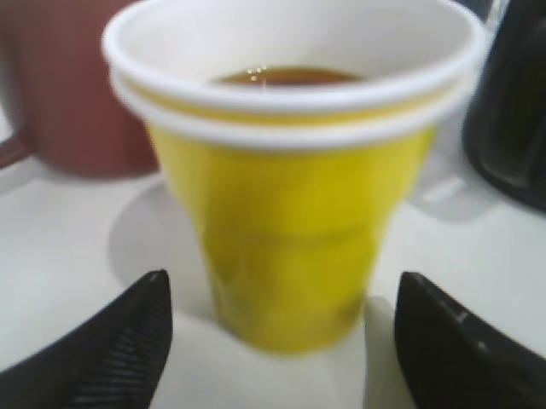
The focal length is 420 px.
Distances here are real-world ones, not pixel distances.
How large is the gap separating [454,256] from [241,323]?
0.081 m

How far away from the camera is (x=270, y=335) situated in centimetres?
12.3

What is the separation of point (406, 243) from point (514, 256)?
0.037 metres

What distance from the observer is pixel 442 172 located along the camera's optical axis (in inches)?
7.56

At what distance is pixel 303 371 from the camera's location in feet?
0.392

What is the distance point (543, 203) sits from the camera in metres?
0.163

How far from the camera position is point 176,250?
0.162 meters

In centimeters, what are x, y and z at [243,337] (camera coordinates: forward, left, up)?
(12.9, 0.9, -4.5)

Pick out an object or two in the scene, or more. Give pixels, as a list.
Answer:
- yellow cup [290,221]
- coffee [285,77]

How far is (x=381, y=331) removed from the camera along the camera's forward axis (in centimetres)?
12.8

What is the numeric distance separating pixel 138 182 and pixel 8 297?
0.070m

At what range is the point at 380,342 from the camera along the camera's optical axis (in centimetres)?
12.5

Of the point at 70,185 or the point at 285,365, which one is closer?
the point at 285,365

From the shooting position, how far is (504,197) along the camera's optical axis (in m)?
0.176

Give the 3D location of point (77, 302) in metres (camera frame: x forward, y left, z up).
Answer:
(0.144, 0.066, -0.038)

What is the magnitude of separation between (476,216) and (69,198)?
6.82 inches

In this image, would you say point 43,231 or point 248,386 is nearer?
point 248,386
